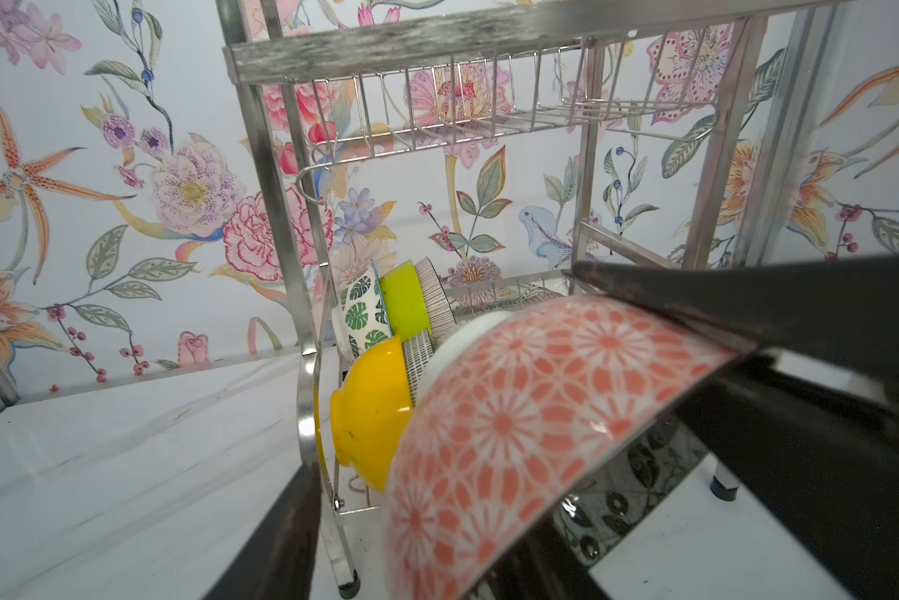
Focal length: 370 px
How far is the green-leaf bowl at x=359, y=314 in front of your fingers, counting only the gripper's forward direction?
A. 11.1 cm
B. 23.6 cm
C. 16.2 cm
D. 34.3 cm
B.
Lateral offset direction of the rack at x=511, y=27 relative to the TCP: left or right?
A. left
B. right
B.
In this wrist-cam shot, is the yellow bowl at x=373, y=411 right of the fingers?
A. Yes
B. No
B.
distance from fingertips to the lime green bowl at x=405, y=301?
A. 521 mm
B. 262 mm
B.
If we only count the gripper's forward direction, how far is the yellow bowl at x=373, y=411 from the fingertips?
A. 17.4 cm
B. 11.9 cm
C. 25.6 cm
B.
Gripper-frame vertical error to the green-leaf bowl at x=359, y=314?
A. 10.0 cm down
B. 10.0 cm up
A.
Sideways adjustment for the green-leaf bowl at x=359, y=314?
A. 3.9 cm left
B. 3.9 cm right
A.
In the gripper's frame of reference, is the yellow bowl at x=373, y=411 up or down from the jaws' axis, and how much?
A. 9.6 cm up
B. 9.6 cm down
B.
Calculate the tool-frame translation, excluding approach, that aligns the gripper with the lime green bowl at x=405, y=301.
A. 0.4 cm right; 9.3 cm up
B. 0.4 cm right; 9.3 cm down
B.
